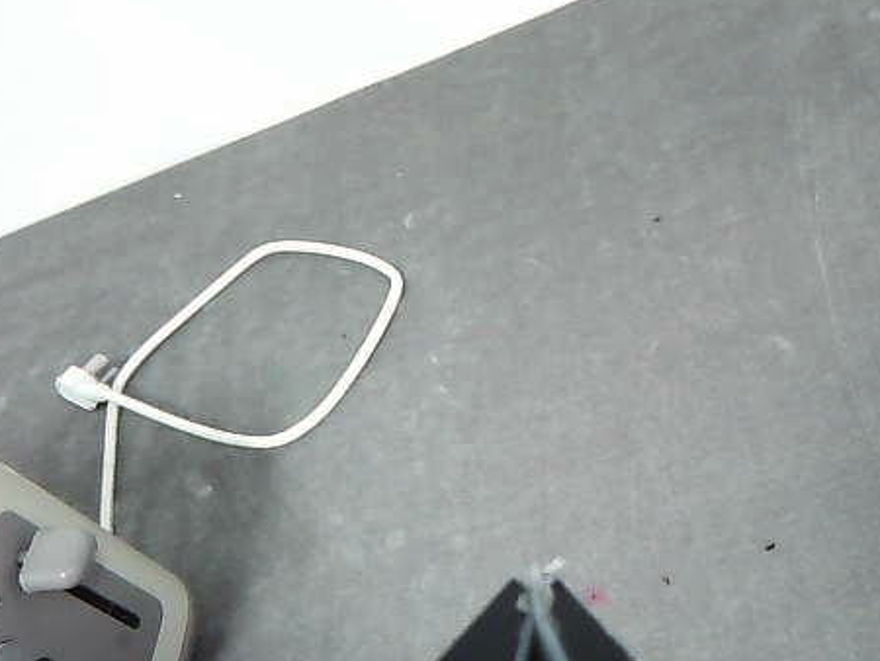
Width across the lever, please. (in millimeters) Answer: 30
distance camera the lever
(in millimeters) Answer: 369
